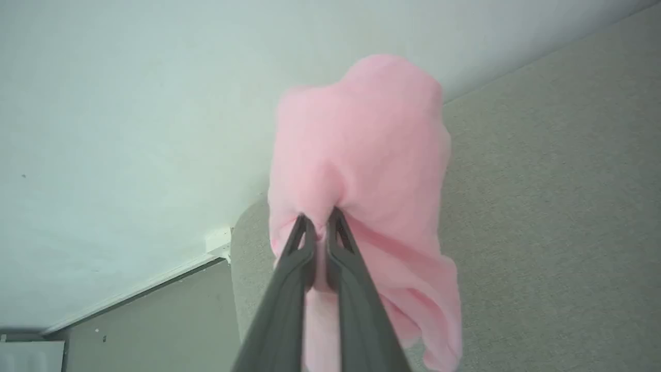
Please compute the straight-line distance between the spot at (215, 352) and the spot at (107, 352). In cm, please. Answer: Around 47.7cm
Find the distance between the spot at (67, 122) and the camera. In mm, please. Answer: Around 317mm
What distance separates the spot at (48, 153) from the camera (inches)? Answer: Around 13.4in
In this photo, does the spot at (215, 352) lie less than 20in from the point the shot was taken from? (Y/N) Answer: N
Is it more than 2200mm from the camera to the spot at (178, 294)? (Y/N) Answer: N
